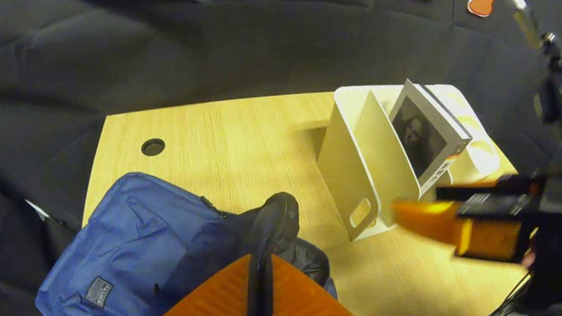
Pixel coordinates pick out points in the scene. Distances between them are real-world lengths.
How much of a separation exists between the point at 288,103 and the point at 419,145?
15.09 inches

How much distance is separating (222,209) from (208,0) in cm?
43.8

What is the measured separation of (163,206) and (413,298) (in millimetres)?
475

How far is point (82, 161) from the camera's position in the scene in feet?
2.03

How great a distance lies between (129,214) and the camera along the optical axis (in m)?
0.33

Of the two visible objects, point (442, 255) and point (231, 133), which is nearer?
point (442, 255)

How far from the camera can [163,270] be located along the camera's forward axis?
29.5 centimetres

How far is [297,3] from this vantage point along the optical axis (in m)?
0.44

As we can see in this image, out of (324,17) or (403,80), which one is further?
(403,80)

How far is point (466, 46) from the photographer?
25.42 inches

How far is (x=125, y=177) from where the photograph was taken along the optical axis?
1.174ft

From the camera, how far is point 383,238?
0.47 metres

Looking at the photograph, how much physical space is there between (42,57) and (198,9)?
339 mm

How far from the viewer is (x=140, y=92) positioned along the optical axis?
1.823ft

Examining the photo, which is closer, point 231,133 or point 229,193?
point 229,193

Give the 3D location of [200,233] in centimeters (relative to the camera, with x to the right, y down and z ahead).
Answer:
(-10.8, 11.8, 34.2)

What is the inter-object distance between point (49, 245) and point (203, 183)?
626mm

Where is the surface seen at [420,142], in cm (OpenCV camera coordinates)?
(24.5, -2.9, 42.1)

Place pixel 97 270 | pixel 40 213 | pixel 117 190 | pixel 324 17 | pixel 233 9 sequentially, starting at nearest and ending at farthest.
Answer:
pixel 97 270, pixel 117 190, pixel 233 9, pixel 324 17, pixel 40 213

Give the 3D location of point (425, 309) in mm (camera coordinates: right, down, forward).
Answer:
(281, 323, 371)

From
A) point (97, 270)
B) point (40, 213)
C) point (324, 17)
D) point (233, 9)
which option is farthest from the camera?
point (40, 213)

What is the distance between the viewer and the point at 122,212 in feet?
1.08

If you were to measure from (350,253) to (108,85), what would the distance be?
64.6 cm
